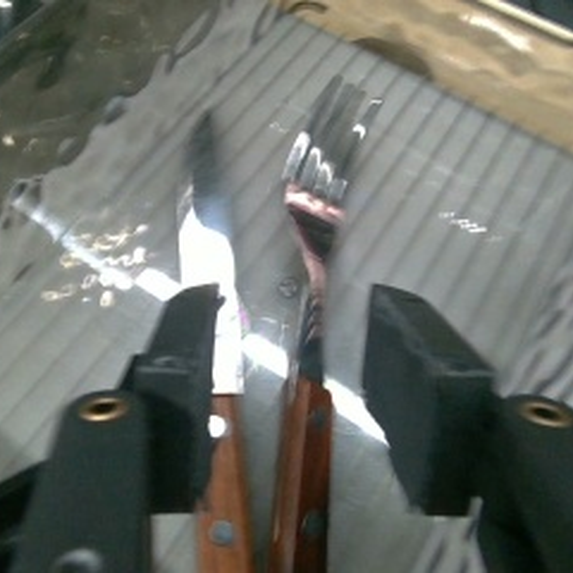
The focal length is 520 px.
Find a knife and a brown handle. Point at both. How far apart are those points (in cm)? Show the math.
Knife: pixel (204, 249), depth ≈ 17.8 cm
Brown handle: pixel (299, 543), depth ≈ 12.8 cm
Offset in the image plane ≈ 8.1 cm
Depth offset = 17.8 - 12.8 = 5.0 cm
Distance = √(offset in the image plane² + depth offset²) = √(8.1² + 5.0²) = 9.5 cm
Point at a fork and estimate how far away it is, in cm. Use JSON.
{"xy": [321, 156], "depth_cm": 19.6}
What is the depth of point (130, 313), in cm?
16.8
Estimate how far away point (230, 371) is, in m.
0.161
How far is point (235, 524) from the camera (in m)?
0.128
